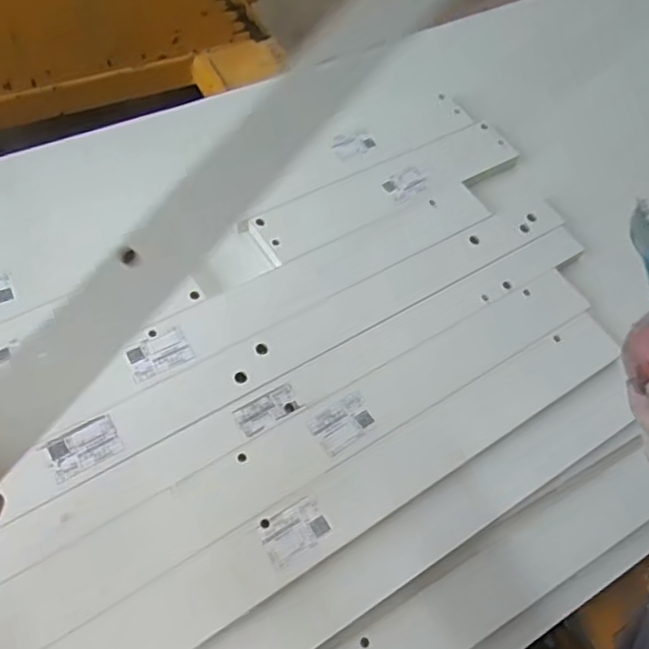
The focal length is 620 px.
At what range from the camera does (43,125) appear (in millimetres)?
933

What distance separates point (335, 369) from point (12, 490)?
0.946ft

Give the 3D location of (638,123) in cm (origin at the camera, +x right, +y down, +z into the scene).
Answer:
(60.5, -38.7, 119.7)

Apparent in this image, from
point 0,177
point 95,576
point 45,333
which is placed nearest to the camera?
point 45,333

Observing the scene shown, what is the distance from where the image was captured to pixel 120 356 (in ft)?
1.867

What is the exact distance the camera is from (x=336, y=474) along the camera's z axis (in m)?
0.537

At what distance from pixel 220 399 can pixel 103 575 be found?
0.552 ft

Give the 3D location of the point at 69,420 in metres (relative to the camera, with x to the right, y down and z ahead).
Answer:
(-0.218, 0.082, 0.531)

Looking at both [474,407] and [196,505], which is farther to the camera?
[474,407]

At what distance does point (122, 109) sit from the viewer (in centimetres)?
101.2

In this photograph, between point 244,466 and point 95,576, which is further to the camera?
point 244,466

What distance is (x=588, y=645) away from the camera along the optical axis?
608 millimetres

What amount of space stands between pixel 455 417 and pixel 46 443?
0.357 meters

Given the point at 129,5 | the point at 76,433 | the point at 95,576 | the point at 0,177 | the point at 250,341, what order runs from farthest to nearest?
the point at 129,5
the point at 0,177
the point at 250,341
the point at 76,433
the point at 95,576

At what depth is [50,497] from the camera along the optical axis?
496 millimetres

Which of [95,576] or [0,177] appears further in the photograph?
[0,177]

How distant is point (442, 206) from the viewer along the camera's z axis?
27.94 inches

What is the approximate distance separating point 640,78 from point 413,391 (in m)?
0.921

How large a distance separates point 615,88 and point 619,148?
0.118m

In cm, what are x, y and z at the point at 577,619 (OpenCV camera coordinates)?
(25.0, 29.1, 61.4)

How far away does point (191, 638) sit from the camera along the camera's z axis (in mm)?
482

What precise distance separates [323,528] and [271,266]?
0.886 feet

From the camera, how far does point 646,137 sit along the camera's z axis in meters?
1.189
